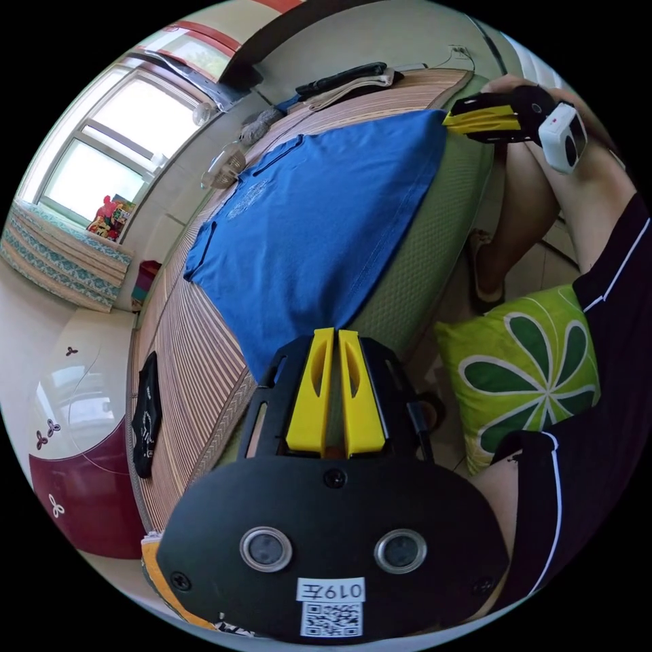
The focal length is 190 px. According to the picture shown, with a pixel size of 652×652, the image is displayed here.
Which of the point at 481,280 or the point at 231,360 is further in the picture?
the point at 481,280

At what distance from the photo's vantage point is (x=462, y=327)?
28.5 cm

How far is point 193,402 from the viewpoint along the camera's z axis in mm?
365

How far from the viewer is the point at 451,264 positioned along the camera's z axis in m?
0.329

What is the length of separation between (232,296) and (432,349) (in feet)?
2.553

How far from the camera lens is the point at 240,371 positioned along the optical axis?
30.3 centimetres

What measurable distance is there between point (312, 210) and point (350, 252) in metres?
0.138

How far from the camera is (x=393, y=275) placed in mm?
263

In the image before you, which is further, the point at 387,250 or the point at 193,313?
the point at 193,313

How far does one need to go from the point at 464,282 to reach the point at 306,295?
841mm

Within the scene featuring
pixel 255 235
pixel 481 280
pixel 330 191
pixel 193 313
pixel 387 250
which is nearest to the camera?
pixel 387 250

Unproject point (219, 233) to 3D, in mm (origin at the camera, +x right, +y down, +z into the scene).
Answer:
(-386, -345, 550)

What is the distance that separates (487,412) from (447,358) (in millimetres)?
120

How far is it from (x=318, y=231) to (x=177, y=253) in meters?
1.558

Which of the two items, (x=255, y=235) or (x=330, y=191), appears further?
(x=255, y=235)

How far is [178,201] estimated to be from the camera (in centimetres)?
145.0

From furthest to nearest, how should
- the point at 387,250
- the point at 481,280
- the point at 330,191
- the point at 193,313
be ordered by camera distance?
the point at 481,280 → the point at 193,313 → the point at 330,191 → the point at 387,250

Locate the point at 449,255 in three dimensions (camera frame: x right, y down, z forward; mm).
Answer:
(224, -144, 300)

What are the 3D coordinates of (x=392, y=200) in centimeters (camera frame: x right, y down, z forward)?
(10.0, -21.1, 25.4)

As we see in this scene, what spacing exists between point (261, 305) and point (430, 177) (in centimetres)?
37.4

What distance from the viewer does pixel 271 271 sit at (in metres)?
0.320

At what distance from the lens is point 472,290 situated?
2.272 feet

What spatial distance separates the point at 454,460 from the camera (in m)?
0.563
